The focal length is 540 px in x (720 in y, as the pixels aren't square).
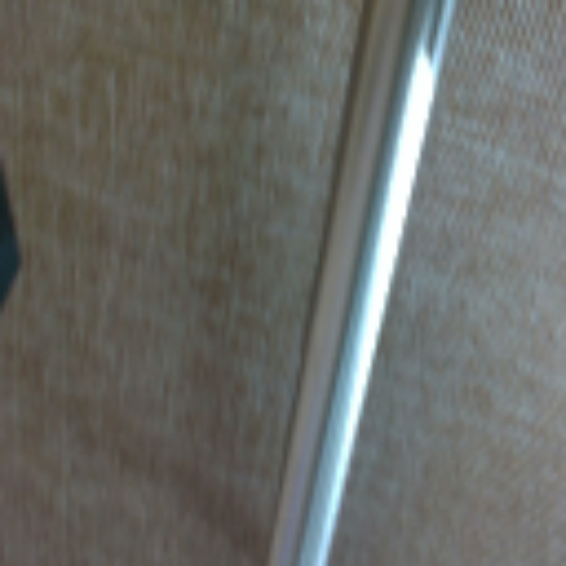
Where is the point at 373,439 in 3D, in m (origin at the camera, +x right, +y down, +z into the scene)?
(0.023, 0.030, 0.138)

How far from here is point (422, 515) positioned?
144 mm

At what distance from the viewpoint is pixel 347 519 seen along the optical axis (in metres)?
0.148

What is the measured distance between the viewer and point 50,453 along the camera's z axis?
154 millimetres

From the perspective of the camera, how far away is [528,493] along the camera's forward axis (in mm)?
138

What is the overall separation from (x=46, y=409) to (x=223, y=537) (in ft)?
0.183

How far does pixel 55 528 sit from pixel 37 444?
2.3 cm

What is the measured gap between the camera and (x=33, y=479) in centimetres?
15.8

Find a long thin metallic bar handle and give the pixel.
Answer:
(364, 276)

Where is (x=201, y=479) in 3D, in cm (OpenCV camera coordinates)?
(-2.3, 4.1, 15.1)

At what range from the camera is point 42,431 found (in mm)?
152

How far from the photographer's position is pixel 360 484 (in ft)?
0.471

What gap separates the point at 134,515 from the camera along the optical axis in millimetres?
158
